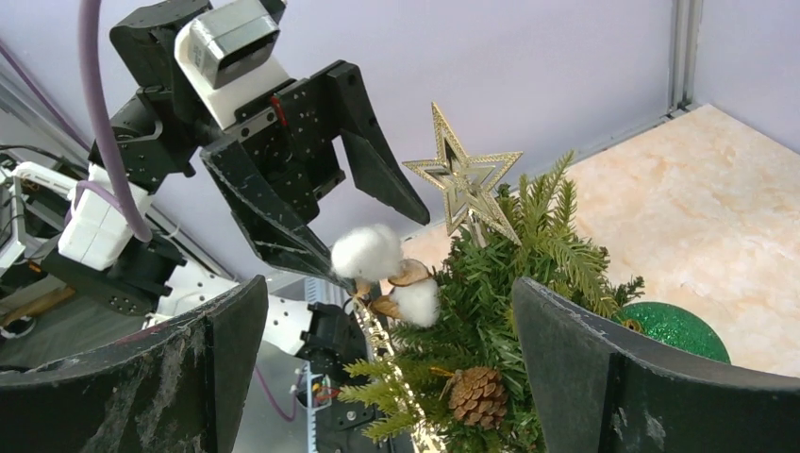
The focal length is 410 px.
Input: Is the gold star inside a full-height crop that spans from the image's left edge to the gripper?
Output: No.
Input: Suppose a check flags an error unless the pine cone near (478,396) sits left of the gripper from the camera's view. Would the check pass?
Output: No.
